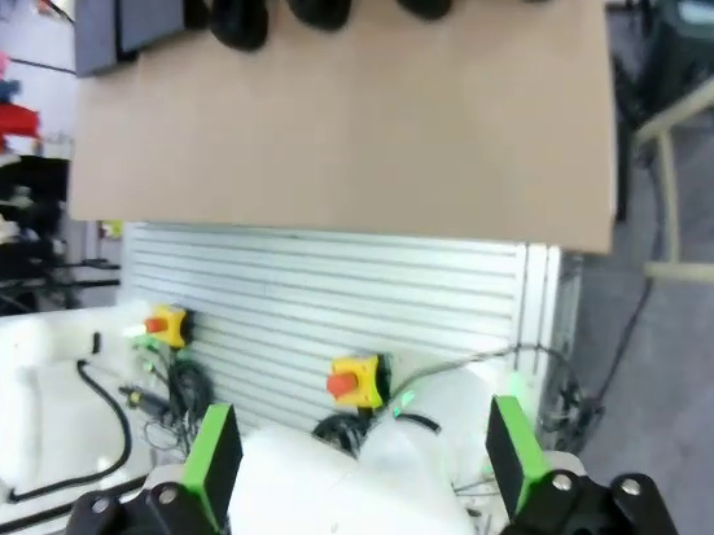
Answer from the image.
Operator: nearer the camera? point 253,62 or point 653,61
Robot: point 253,62
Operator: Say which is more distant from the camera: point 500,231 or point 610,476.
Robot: point 610,476
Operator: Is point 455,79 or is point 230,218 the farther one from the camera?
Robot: point 230,218
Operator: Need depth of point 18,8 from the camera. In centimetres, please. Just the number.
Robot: 353.8
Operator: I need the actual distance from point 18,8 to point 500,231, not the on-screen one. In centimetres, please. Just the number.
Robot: 558.3
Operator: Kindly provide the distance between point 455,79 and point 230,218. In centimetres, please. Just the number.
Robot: 42.2
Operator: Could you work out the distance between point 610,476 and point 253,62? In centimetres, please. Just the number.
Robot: 145.1
